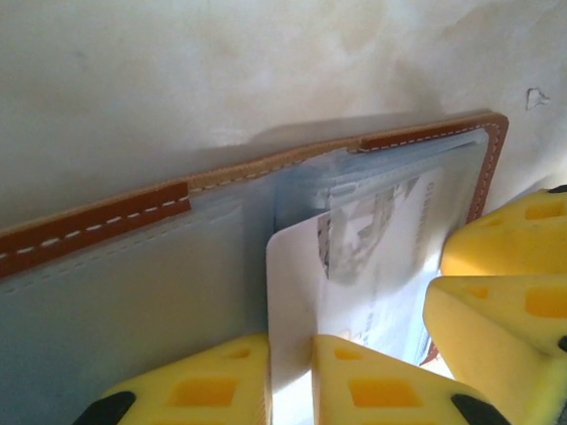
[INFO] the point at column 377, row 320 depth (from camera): 11.0 cm
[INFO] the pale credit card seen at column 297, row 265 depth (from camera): 7.9 cm
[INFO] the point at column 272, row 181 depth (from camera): 8.0 cm
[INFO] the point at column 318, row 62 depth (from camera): 7.7 cm
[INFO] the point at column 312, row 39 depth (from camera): 7.5 cm
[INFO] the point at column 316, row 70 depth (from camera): 7.8 cm
